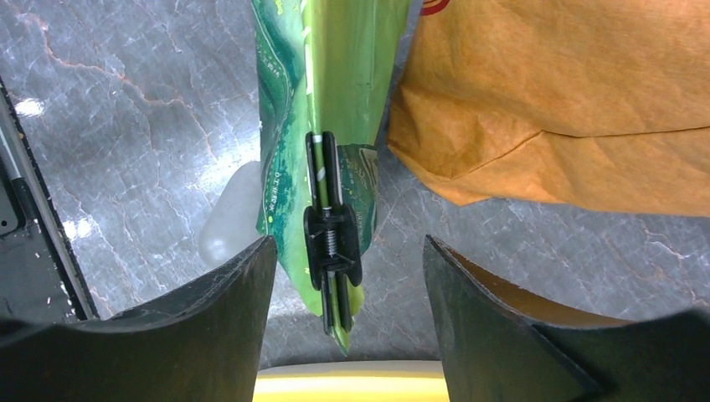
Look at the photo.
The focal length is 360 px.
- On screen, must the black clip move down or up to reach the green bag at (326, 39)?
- up
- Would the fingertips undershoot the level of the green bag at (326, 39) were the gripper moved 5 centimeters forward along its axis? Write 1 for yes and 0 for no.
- 1
